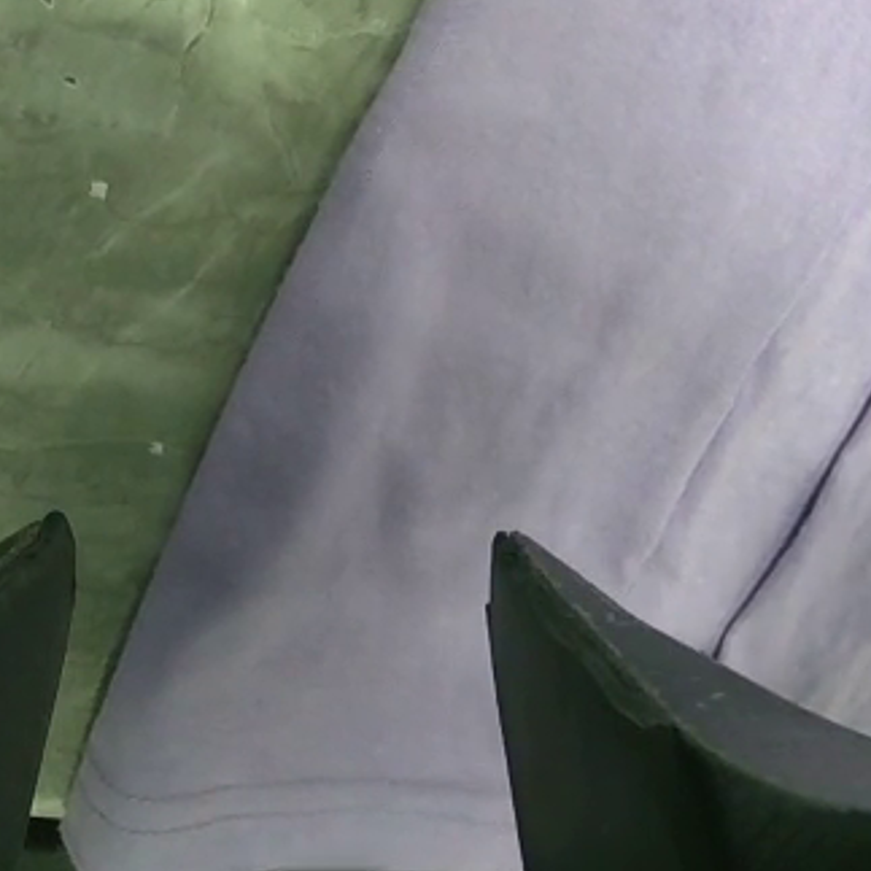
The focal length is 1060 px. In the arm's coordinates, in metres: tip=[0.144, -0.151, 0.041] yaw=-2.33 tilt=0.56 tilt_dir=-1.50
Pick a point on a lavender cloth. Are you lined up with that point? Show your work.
Lavender cloth: at (751, 25)
Where the gripper would land: (206, 443)
Gap right in the image ~ 0.097 m
Gap up in the image ~ 0.063 m
Image right, in the arm's axes = (cos(yaw), sin(yaw)) = (cos(-2.33), sin(-2.33)) = (-0.688, -0.725)
Image up, in the arm's axes = (-sin(yaw), cos(yaw)) = (0.725, -0.688)
Move = gap right * image right + gap up * image up = 0.097 * (-0.688, -0.725) + 0.063 * (0.725, -0.688) = (-0.021, -0.114) m
New position = tip + move = (0.144, -0.151) + (-0.021, -0.114) = (0.123, -0.265) m
Distance to move = sqrt((-0.021)**2 + (-0.114)**2) = 0.116 m
Lined up (within 0.02 m)? 0.116 >= 0.02, so no
